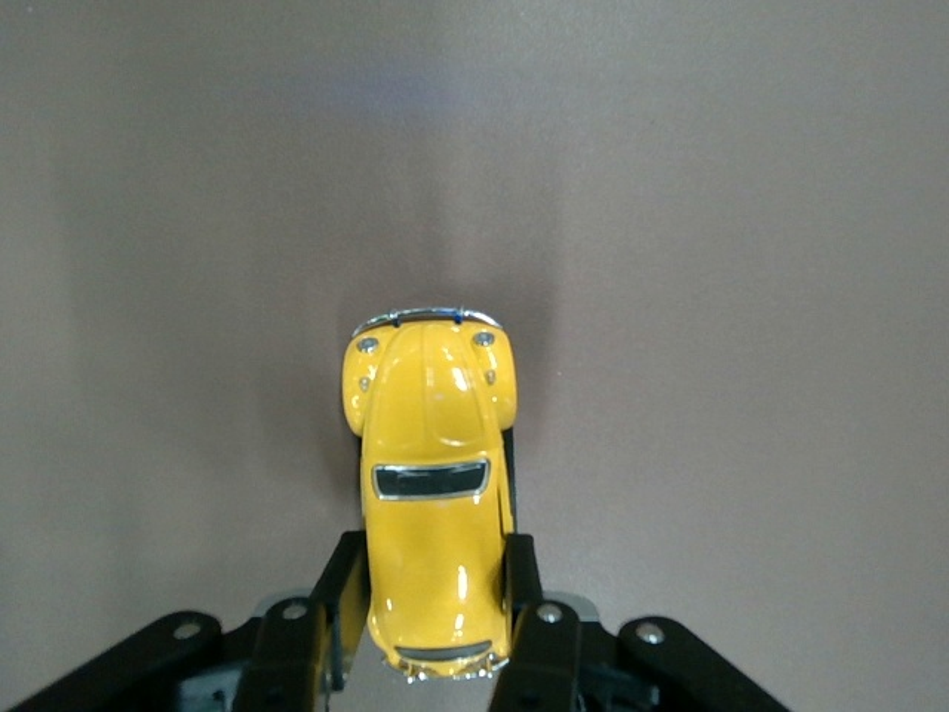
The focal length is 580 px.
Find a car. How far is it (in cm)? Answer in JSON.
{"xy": [430, 490], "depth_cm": 14.1}
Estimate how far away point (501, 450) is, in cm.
14.7
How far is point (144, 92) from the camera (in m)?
0.152
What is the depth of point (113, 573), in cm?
17.4
